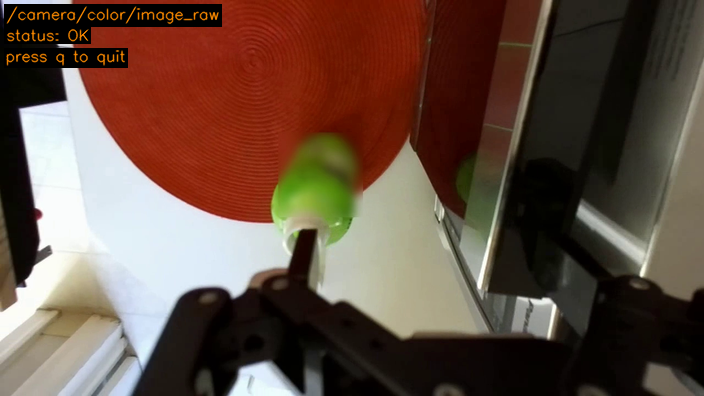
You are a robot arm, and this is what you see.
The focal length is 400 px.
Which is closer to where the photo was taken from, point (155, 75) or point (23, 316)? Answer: Point (155, 75) is closer.
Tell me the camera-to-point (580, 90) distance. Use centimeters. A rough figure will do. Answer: Looks like 14 cm.
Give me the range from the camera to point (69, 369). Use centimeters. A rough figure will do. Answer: Roughly 123 cm from the viewpoint.
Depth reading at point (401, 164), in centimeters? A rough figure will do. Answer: Approximately 46 cm.
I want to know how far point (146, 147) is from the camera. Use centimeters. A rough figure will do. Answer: Roughly 46 cm.
